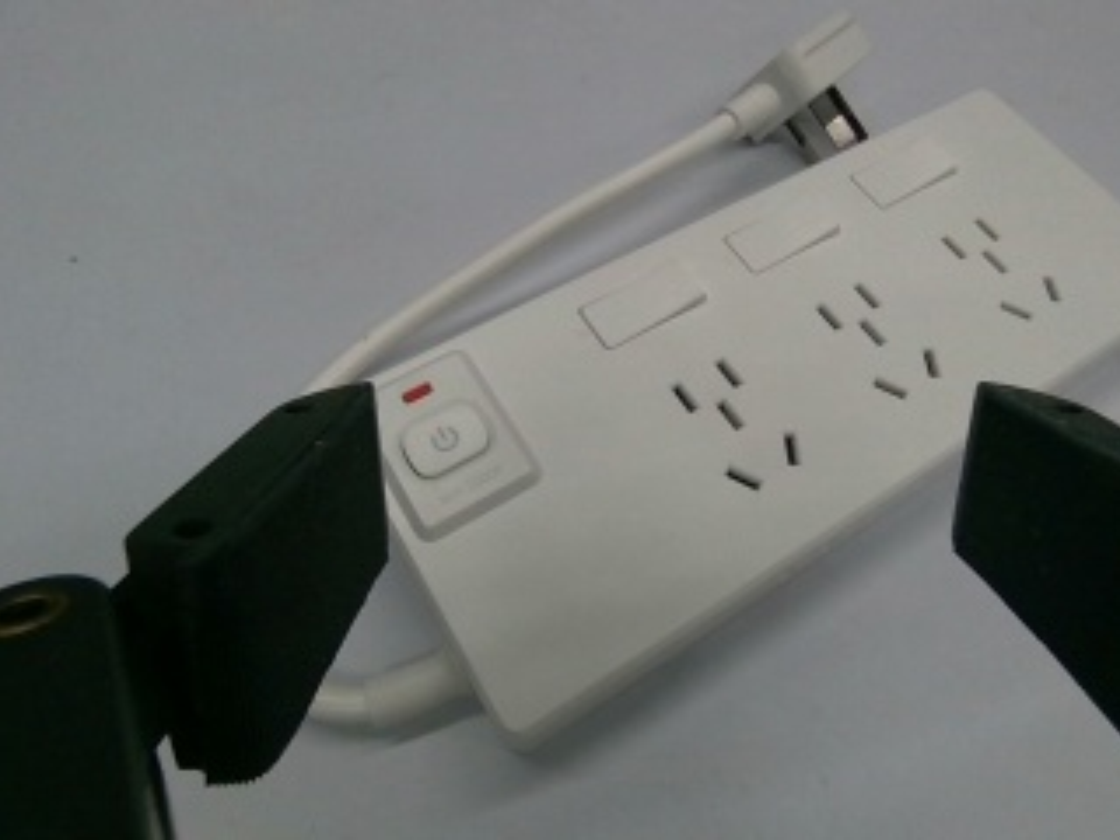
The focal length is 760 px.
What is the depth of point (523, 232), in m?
0.201
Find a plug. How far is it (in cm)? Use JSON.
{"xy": [810, 82], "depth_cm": 21.7}
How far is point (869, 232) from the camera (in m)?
0.201
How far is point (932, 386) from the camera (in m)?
0.181
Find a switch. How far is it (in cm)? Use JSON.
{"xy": [446, 442], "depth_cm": 16.5}
